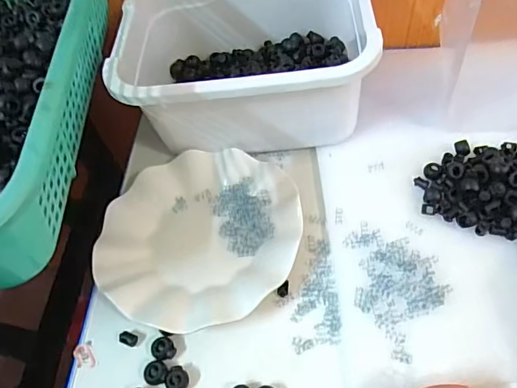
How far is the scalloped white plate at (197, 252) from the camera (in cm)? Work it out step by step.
Edges: (95, 242), (301, 240)
Actual size ≈ 19.0 cm
Size in the image = √((301 - 95)² + (242 - 240)²) = 206 px
Focal length ≈ 460 px
Distance = focal length × actual size / size in the image = 460 × 19.0 / 206 = 42.4 cm
